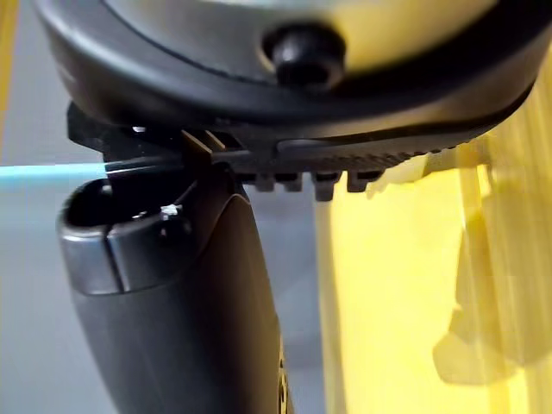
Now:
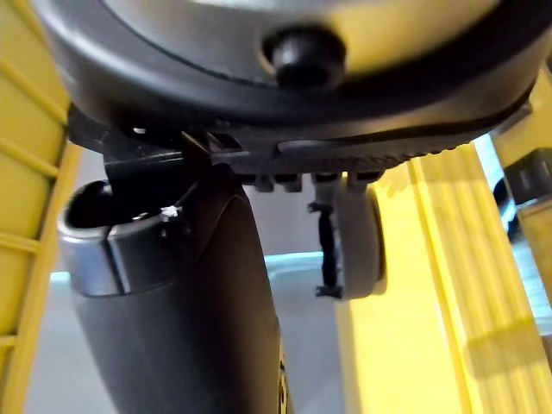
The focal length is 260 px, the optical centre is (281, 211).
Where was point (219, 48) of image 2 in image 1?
moved
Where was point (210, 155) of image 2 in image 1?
on the gripper
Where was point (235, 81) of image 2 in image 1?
moved
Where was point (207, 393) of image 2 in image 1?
on the gripper
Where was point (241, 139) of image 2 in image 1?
on the gripper
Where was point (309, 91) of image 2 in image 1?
on the gripper
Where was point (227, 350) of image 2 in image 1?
on the gripper
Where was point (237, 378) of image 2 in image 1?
on the gripper
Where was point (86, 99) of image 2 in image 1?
on the gripper
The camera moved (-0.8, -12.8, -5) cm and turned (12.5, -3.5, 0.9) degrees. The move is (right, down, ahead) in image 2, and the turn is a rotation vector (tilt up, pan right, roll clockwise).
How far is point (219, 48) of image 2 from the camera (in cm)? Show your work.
Same point in image 1: it moved, so can't triangulate
Depth ≈ 4.9 cm
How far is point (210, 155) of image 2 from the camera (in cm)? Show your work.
Same point in image 1: it moves with the camera, so can't triangulate
Depth ≈ 7.0 cm
